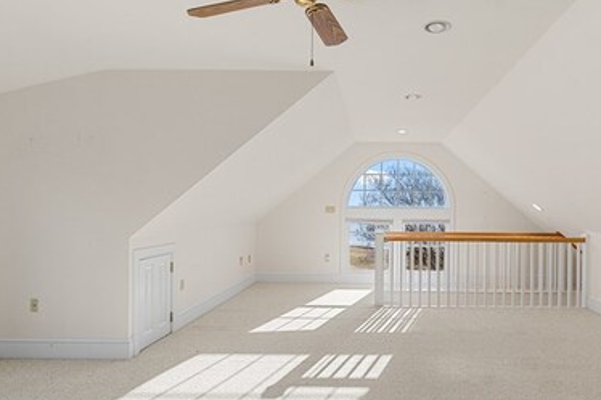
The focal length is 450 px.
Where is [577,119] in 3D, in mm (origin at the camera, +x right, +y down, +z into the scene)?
(2148, -627, 3200)

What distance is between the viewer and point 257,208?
6752mm

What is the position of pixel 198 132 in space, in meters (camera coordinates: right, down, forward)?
(-0.79, -0.54, 3.90)

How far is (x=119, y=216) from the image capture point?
3.96 metres

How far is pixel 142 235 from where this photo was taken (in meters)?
4.10

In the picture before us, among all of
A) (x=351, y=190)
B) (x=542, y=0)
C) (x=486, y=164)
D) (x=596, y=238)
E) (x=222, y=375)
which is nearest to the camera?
(x=542, y=0)

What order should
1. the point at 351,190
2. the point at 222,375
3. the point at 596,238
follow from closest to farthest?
the point at 222,375
the point at 596,238
the point at 351,190

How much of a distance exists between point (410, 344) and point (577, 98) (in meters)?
2.51

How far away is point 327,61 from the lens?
345 cm

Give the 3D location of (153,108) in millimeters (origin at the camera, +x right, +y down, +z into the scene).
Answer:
(-1140, -733, 3941)

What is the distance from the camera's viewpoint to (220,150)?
3861 mm

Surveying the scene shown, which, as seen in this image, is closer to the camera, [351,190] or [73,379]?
[73,379]

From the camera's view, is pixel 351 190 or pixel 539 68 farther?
pixel 351 190

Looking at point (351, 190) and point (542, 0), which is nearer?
point (542, 0)

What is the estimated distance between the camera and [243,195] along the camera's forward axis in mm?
5398

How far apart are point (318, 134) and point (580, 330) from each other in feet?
11.5

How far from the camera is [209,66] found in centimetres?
378

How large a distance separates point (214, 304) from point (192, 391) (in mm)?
2670

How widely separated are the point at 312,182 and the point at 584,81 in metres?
5.26

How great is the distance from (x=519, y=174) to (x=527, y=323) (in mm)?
1798

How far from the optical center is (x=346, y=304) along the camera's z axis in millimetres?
5906

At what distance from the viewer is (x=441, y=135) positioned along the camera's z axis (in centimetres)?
622

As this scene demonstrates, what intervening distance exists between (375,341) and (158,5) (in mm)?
3183
